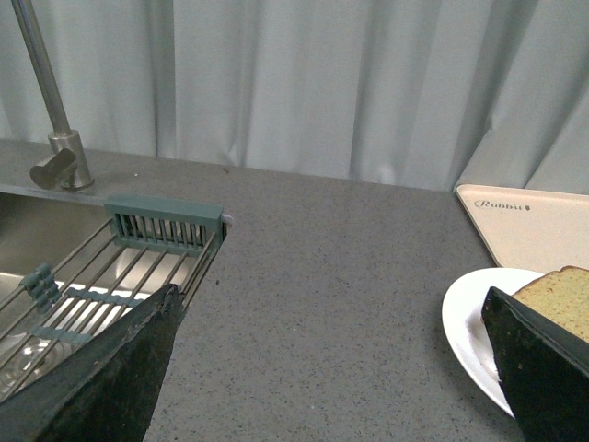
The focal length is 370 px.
Does the plate at pixel (x=469, y=319) appear deeper in the image than the green rack at pixel (x=161, y=220)? Format: JSON
=> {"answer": false}
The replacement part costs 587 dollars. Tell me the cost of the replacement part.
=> 587 dollars
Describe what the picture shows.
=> A dark grey countertop with a metal and green rack over a sink on the left, a white plate holding a slice of bread on the right, and a pale curtain behind.
Are the camera and the toast at pixel (x=565, y=295) more than 80 centimeters apart? Format: JSON
=> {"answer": false}
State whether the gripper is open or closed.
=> Open
From the camera, how far is the tap at pixel (x=56, y=137), in centimetres? Format: JSON
=> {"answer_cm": 58}
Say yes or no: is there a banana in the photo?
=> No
